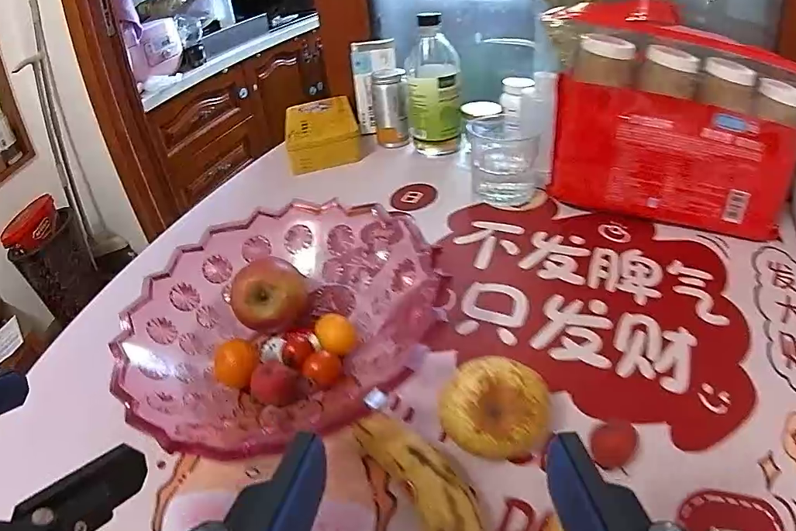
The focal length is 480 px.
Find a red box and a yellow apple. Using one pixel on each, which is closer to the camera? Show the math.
Red box: at (666, 171), depth ≈ 43.9 cm
Yellow apple: at (494, 408), depth ≈ 28.2 cm
Comparison: 28.2 < 43.9
Answer: yellow apple
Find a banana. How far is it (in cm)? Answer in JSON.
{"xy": [442, 505], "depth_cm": 25.6}
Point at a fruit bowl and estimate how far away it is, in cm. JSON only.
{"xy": [186, 318], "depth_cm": 37.8}
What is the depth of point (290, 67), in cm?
159.8
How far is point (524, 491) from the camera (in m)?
0.29
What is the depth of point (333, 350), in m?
0.36
